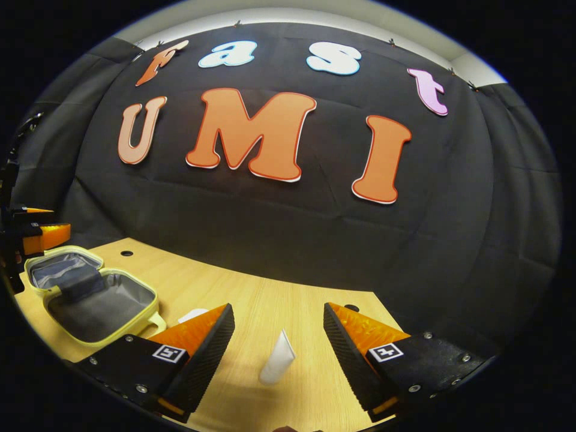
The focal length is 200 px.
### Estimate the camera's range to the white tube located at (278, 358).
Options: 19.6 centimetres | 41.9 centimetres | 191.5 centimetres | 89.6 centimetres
19.6 centimetres

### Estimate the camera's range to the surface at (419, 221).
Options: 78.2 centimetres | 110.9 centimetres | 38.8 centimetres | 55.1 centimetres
55.1 centimetres

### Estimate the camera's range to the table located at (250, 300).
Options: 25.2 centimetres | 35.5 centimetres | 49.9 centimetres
49.9 centimetres

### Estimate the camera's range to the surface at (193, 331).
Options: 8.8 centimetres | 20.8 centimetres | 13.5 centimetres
8.8 centimetres

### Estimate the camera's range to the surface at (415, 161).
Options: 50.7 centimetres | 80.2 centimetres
50.7 centimetres

